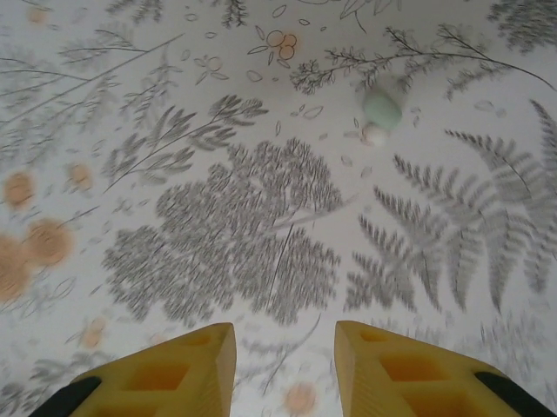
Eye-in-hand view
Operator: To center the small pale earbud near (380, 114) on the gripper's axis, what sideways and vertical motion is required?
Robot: Right: 2.1 inches and up: 1.6 inches.
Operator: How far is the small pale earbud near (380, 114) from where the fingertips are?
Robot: 5.2 inches.
